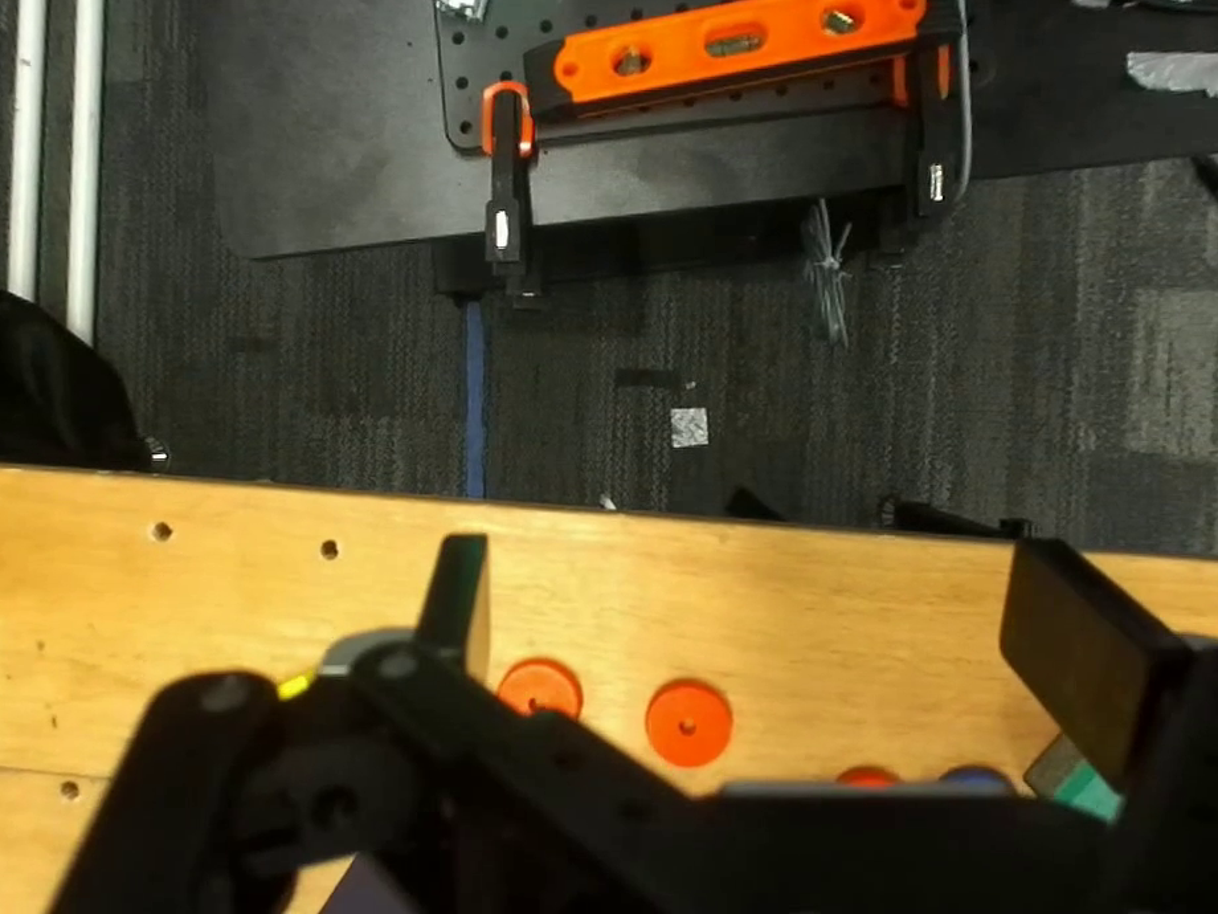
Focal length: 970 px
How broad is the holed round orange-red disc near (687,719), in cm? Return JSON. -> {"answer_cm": 3.7}
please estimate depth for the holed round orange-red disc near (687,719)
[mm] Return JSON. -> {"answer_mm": 423}
